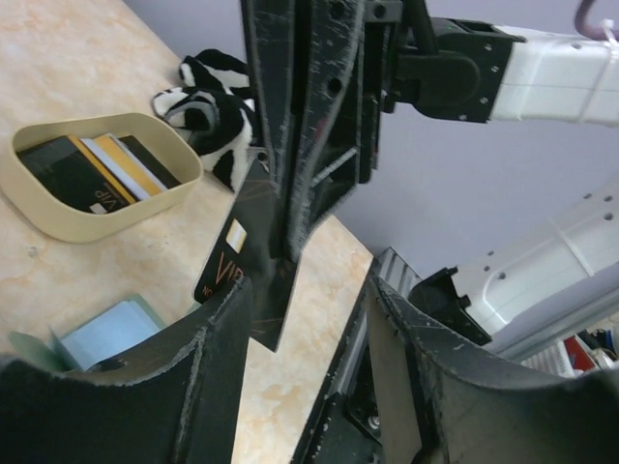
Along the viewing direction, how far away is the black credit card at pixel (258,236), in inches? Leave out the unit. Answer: 6.9
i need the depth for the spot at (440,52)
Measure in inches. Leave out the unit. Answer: 10.4
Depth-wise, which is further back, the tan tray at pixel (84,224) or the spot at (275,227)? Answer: tan tray at pixel (84,224)
